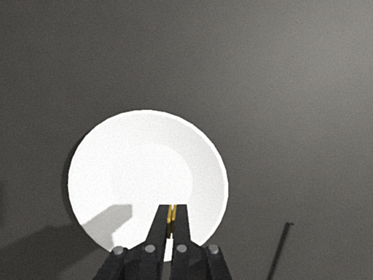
What depth does the camera see the plate at pixel [146, 178] at? Roughly is fine. Answer: It's about 22cm away.
What depth does the camera see the point at [159, 104] at? Roughly is fine. Answer: It's about 21cm away.
What depth does the camera see the point at [164, 179] at? Roughly is fine. Answer: It's about 22cm away.
What depth does the camera see the point at [216, 127] at? Roughly is fine. Answer: It's about 21cm away.
What depth does the camera see the point at [59, 9] at? Roughly is fine. Answer: It's about 20cm away.
What depth does the camera see the point at [21, 113] at? Roughly is fine. Answer: It's about 21cm away.
Depth estimate for the point at [372, 106], please. Roughly is fine. Answer: It's 20cm away.
how far away is the point at [294, 236] from the camera in this shot
Roughly is fine. Answer: I'd say 23cm.
